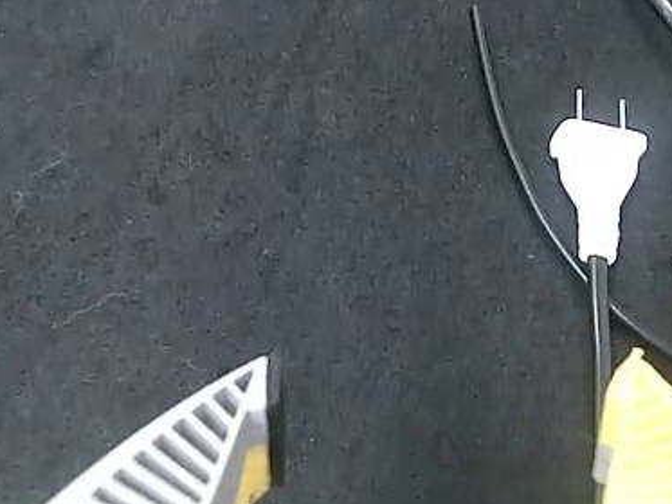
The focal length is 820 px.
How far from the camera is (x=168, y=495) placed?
0.322ft

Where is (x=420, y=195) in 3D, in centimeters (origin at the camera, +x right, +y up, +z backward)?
(2.3, 1.5, -22.1)

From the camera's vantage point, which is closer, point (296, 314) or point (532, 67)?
point (296, 314)

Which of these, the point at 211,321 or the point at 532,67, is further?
the point at 532,67

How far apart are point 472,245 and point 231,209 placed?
64 millimetres

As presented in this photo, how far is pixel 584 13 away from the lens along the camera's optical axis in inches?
9.86

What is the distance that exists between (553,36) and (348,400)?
0.416 ft

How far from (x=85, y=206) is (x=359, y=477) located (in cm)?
9.6

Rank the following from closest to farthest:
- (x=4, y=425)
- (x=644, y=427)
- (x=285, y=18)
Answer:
(x=644, y=427) → (x=4, y=425) → (x=285, y=18)

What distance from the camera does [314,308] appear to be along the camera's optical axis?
0.676 ft

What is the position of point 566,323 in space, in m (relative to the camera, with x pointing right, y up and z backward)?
(0.060, -0.018, -0.214)

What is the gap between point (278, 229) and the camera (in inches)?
8.36

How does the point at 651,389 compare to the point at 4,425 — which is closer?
the point at 651,389

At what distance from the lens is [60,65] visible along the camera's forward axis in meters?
0.221

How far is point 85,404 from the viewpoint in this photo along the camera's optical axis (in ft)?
0.625

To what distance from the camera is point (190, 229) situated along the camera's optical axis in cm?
20.9

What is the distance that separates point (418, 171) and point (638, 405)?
116 millimetres

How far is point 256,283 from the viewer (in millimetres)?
206

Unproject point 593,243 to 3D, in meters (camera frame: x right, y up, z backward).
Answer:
(0.066, 0.002, -0.212)

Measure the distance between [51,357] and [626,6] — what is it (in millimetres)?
195

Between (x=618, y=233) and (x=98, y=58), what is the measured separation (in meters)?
0.149

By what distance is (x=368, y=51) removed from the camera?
0.236 meters

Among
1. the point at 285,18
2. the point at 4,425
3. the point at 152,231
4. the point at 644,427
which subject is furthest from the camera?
the point at 285,18
